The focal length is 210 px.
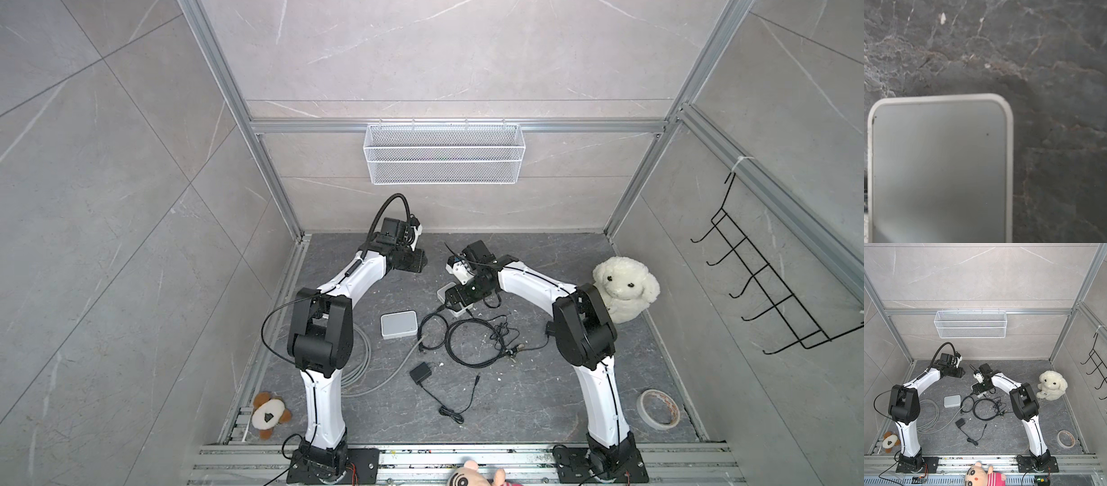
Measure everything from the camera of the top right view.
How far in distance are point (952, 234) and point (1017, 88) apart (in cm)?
7.8

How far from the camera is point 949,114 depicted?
100mm

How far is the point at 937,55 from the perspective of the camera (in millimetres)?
124

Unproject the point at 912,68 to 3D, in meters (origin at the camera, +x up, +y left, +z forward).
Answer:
(0.029, 0.043, 0.123)

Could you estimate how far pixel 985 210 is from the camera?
99mm

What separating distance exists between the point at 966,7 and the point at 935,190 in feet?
0.311

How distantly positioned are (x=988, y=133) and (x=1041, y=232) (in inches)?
2.38

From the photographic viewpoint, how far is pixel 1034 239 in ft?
0.400

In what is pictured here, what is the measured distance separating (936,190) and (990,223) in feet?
0.091

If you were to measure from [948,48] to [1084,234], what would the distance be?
0.380ft

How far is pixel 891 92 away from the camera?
0.396 ft

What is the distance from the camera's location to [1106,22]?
0.432 ft

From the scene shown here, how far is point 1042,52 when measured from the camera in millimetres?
129

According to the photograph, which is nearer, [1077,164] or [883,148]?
[883,148]

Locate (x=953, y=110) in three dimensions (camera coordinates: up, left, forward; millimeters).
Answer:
(5, 15, 100)

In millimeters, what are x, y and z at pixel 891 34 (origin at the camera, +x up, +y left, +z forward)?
(50, 56, 123)

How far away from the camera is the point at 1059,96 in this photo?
0.128 meters

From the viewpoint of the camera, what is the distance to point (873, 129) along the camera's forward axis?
9.7 cm

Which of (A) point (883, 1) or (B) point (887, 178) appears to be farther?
(A) point (883, 1)

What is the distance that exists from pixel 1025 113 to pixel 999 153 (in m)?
0.033

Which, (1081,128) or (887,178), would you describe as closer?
(887,178)
